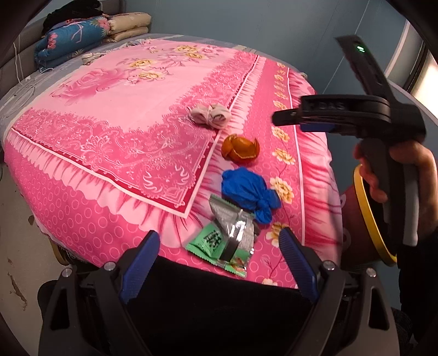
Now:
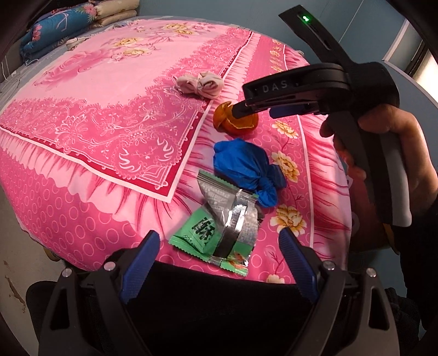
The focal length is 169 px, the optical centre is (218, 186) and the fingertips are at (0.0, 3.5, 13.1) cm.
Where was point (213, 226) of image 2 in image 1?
[220, 236]
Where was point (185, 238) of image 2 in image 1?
[198, 246]
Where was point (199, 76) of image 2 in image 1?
[209, 107]
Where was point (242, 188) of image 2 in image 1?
[243, 208]
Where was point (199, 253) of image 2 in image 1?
[208, 257]
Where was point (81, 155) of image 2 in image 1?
[109, 174]
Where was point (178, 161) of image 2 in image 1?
[193, 185]
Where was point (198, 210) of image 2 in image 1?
[208, 225]
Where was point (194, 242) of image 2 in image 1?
[205, 248]
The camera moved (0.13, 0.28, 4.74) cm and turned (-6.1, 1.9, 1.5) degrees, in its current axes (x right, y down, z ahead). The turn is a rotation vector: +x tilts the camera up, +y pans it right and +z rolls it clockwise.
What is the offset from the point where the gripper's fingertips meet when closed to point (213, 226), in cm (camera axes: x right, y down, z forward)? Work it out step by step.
Same point in image 1: (220, 236)
Lens distortion: small
Corrected for the turn = (220, 236) rotated by (6.1, -1.9, -1.5) degrees = (215, 217)
Parallax in y = 217 - 226 = -9 px, too small to triangulate
Depth ≈ 14.5 cm
Right of the camera = (x - centre x) · depth / focal length = (213 - 218) · 14.5 / 169 = -0.4 cm
Down from the camera = (y - centre y) · depth / focal length = (226 - 186) · 14.5 / 169 = 3.4 cm
Offset = (right, down, depth) - fingertips = (-0.4, 3.4, 14.5) - (0.0, 3.5, 13.1) = (-0.4, -0.1, 1.4) cm
Between the fingers? maybe
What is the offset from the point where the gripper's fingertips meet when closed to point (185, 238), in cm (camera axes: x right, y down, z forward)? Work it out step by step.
Same point in image 1: (198, 246)
Lens distortion: small
Corrected for the turn = (198, 246) rotated by (6.1, -1.9, -1.5) degrees = (194, 227)
Parallax in y = 227 - 238 = -11 px
Pixels from centre = 227 - 186 = 41 px
Depth = (focal length · move down - pixels from centre · move ahead) / parallax = (169 · 0.28 - 41 · 4.74) / (-11) = (47.32 - 194.34) / (-11) = -147.02 / (-11) = 13.4 cm
Right of the camera ≈ -2.8 cm
Down from the camera ≈ 4.4 cm
Offset = (right, down, depth) - fingertips = (-2.8, 4.4, 13.4) - (0.0, 3.5, 13.1) = (-2.8, 0.9, 0.3) cm
Between the fingers? maybe
